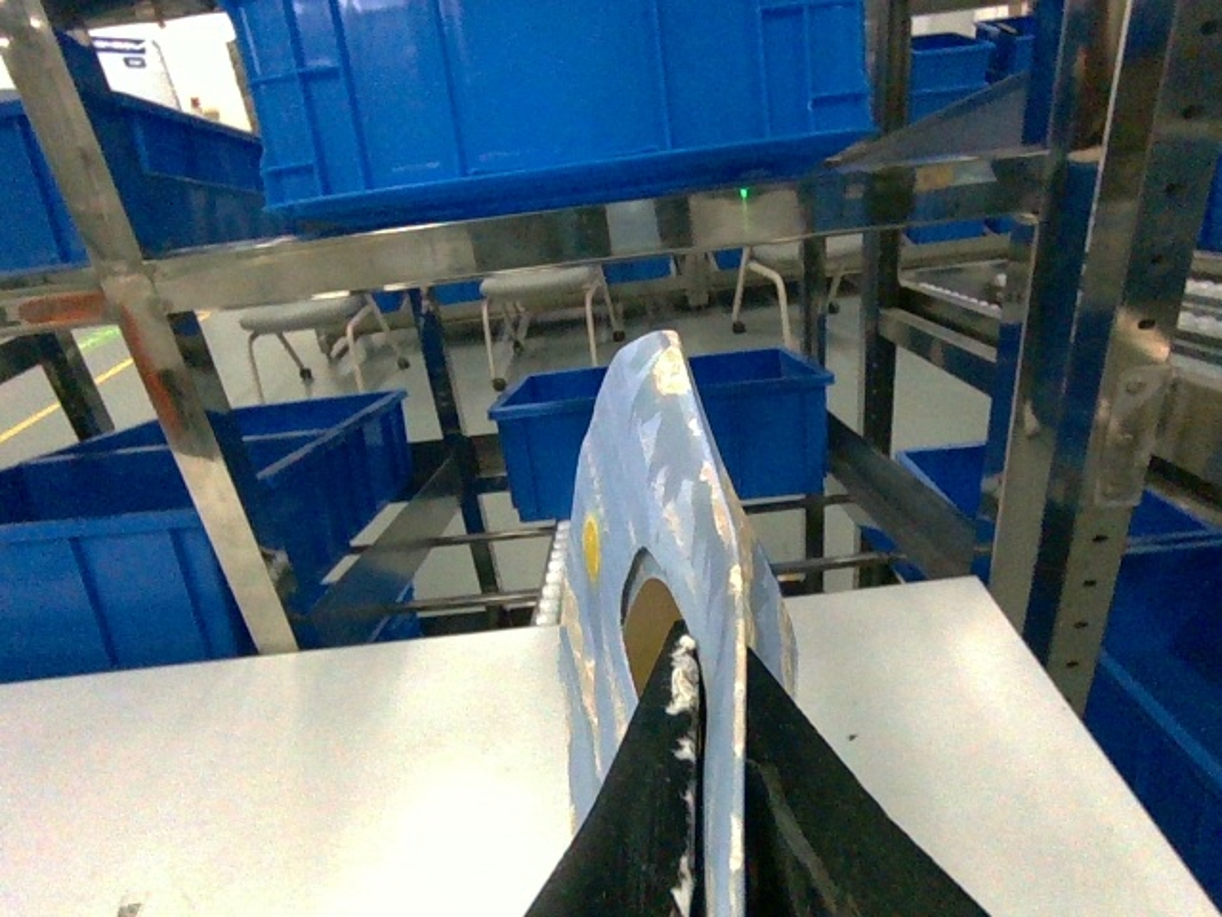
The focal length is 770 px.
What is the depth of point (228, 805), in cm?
54.9
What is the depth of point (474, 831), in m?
0.50
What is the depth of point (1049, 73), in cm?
49.9
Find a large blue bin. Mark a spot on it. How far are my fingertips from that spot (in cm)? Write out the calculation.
Where the fingertips would meet: pixel (692, 646), depth ≈ 10.0 cm
Large blue bin: pixel (405, 109), depth ≈ 50.4 cm
Ahead = object depth - fingertip depth = 50.4 - 10.0 = 40.4 cm
Right of the fingertips ≈ -15.3 cm
Down from the fingertips ≈ -26.2 cm
Total distance = √(ahead² + right² + down²) = √(40.4² + (-15.3)² + (-26.2)²) = 50.5 cm
